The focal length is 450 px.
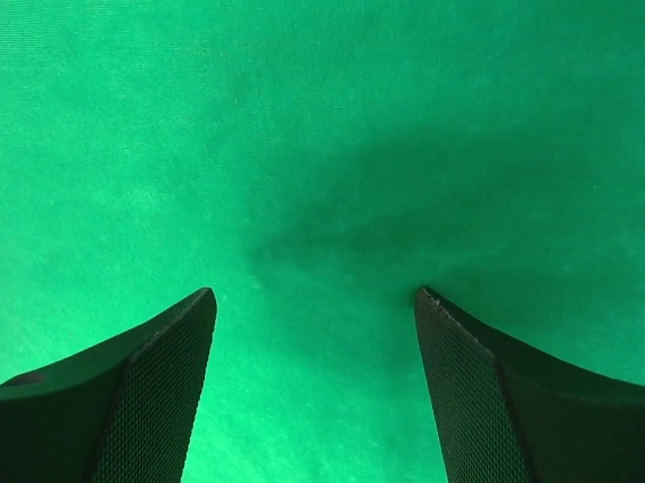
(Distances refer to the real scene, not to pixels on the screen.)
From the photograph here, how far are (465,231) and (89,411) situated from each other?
10.6 cm

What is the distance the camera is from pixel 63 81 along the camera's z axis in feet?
0.542

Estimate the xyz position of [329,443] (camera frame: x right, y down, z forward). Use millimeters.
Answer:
(3, 94, 207)

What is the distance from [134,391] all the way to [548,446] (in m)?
0.072

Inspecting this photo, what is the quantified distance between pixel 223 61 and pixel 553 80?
93 millimetres

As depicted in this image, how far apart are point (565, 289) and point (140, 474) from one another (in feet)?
0.392

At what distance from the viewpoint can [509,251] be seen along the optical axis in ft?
0.430

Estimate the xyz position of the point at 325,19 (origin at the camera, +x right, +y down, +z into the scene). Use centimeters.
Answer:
(0.1, -6.0, 12.0)

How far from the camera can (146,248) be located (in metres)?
0.190

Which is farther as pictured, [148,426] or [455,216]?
[455,216]

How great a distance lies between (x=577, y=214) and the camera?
119 mm

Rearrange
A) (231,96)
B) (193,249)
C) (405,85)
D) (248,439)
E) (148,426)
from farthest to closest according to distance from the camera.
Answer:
1. (248,439)
2. (193,249)
3. (231,96)
4. (405,85)
5. (148,426)

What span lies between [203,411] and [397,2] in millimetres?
210

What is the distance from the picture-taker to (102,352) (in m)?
0.089

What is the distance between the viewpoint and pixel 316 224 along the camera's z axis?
152 millimetres

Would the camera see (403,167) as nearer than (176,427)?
No

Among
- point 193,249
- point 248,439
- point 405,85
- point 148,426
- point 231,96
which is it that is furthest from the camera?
point 248,439

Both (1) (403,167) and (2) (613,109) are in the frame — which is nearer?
(2) (613,109)

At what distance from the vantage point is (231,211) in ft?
0.538

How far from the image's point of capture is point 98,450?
7.2 cm

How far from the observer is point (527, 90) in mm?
110

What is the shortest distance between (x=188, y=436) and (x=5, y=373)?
0.270 m

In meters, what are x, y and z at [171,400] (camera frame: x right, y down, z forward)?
(-0.036, 0.038, 0.106)
